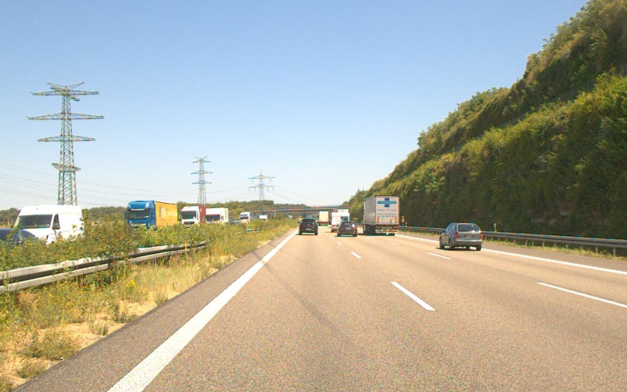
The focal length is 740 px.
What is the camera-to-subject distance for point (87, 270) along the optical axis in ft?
47.0

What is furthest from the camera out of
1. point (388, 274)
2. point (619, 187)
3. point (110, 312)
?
point (619, 187)

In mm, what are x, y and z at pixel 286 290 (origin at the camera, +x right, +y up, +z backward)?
(-598, -2020, -16715)

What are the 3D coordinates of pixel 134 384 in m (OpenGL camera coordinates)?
(-1.66, -1.66, -6.85)

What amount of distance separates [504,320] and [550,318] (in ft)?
2.56

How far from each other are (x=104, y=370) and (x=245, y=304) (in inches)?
238

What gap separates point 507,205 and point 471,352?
52.0 m

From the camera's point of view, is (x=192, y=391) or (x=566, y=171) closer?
(x=192, y=391)

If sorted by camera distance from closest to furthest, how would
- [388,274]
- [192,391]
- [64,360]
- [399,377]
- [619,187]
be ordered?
[192,391], [399,377], [64,360], [388,274], [619,187]

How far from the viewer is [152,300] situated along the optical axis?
46.1 ft

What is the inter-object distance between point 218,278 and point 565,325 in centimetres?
1032

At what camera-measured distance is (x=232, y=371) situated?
294 inches

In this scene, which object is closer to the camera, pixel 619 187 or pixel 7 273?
pixel 7 273

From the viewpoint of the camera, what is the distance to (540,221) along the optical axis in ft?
170

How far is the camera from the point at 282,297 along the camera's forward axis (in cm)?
1465

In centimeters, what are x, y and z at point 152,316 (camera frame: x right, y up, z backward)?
(-253, -181, -1173)

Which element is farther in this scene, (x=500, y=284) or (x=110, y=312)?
(x=500, y=284)

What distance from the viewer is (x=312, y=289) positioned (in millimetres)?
16649

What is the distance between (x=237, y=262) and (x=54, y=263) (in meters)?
14.0

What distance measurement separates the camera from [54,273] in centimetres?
1264

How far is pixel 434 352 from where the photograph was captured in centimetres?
861

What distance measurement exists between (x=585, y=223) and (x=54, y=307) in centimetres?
3789

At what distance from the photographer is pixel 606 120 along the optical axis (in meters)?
42.4
